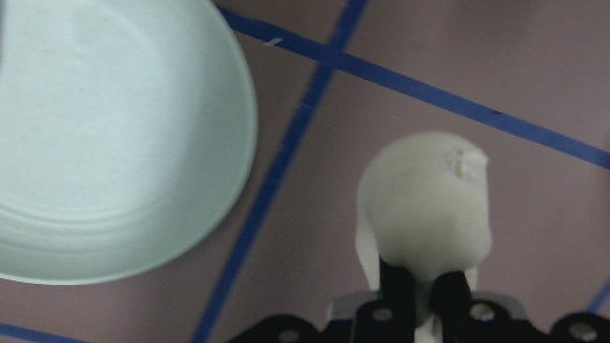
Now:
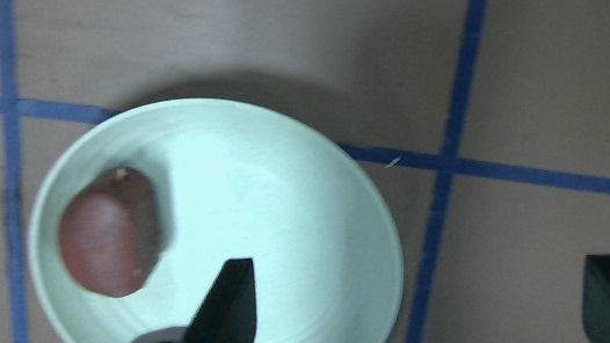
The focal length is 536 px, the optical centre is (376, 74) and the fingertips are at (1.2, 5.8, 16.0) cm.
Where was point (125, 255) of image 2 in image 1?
out of view
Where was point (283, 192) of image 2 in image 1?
[139, 47]
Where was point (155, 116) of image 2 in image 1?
out of view
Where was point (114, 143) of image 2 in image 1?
out of view
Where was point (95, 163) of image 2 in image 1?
out of view
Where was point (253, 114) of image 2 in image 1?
out of view
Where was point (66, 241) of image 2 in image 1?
out of view
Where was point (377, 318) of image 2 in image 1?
[213, 202]
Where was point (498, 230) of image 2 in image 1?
[365, 136]
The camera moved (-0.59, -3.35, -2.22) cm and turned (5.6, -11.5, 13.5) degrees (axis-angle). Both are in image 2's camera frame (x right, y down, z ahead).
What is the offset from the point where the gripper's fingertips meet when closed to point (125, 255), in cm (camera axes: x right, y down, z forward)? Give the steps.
In image 1: out of view, so can't triangulate
Estimated depth ≈ 27.3 cm
Right of the camera = (x - centre x) * depth / focal length = (125 - 376) * 27.3 / 536 = -12.8 cm
Down from the camera = (y - centre y) * depth / focal length = (255 - 74) * 27.3 / 536 = 9.2 cm
From the fingertips = (right, down, depth) - fingertips = (-12.8, 9.2, 27.3) - (1.2, 5.8, 16.0) = (-14.0, 3.4, 11.3) cm
Between the fingers? no
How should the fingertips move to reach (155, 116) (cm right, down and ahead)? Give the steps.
In image 1: out of view, so can't triangulate
Estimated depth ≈ 27.6 cm
Right of the camera = (x - centre x) * depth / focal length = (155 - 376) * 27.6 / 536 = -11.4 cm
Down from the camera = (y - centre y) * depth / focal length = (116 - 74) * 27.6 / 536 = 2.2 cm
From the fingertips = (right, down, depth) - fingertips = (-11.4, 2.2, 27.6) - (1.2, 5.8, 16.0) = (-12.6, -3.6, 11.6) cm
Between the fingers? no
